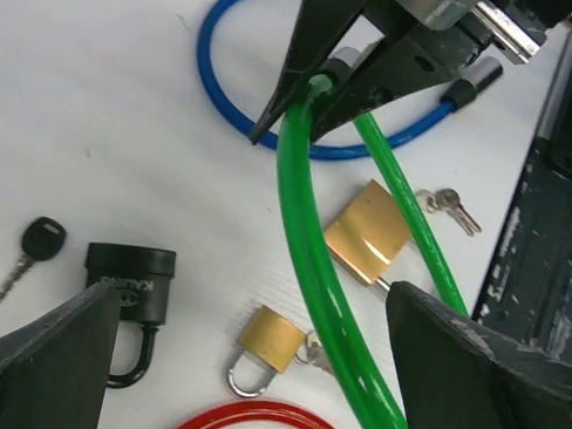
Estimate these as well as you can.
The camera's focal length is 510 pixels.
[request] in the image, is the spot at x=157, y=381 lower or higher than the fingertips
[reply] lower
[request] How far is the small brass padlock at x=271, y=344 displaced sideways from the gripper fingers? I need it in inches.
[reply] 0.4 to the right
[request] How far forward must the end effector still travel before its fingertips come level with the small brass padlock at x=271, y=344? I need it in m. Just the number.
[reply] 0.072
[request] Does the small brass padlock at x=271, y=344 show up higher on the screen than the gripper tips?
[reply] no
